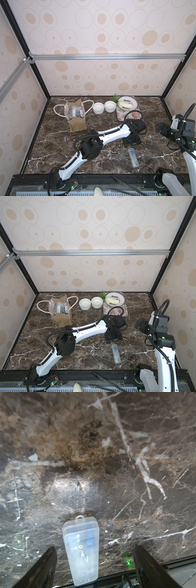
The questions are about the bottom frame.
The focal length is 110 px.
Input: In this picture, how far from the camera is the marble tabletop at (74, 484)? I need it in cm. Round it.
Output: approx. 11 cm
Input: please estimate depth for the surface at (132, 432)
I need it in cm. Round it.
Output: approx. 10 cm
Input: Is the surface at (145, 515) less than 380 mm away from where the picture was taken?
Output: yes
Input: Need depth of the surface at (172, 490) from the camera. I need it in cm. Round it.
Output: approx. 15 cm
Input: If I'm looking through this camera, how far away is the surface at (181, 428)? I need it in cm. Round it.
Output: approx. 11 cm
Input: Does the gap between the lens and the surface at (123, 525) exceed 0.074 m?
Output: yes
